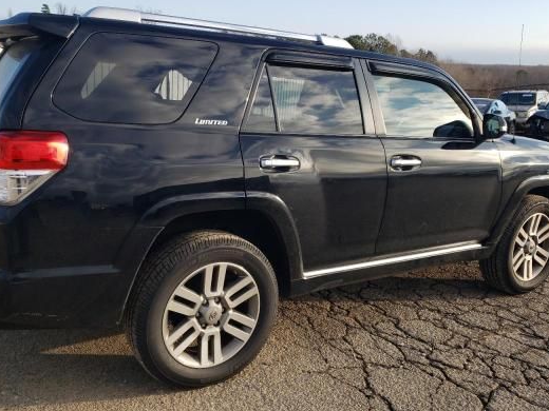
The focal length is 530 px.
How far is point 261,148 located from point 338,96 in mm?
749

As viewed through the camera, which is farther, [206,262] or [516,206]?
[516,206]

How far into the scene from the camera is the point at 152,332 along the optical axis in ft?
8.72

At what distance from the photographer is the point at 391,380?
3008 mm

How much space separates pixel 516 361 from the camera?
3282 mm

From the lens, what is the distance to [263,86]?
301 cm

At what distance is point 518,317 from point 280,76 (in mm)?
2488

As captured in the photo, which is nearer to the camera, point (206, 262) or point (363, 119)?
point (206, 262)

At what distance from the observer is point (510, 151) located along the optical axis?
13.5 feet

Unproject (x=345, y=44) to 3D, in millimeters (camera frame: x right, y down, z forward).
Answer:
(486, -1099, 3632)

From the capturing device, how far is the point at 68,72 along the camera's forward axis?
8.05 feet

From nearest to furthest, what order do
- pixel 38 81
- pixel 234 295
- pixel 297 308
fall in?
pixel 38 81 < pixel 234 295 < pixel 297 308

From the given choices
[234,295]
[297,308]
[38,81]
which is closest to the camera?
[38,81]

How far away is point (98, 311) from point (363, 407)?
1.41 m

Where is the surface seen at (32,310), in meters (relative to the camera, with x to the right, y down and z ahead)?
(-1.12, 0.49, 2.45)

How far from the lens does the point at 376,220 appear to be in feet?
11.1

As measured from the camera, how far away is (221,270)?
2824 millimetres

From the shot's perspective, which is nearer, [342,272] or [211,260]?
[211,260]

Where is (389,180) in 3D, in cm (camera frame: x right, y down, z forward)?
(72, -16, 339)

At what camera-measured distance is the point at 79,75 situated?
247 centimetres

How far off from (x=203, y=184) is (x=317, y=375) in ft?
4.15

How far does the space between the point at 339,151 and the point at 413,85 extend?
97cm

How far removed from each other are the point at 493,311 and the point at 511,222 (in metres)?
0.71
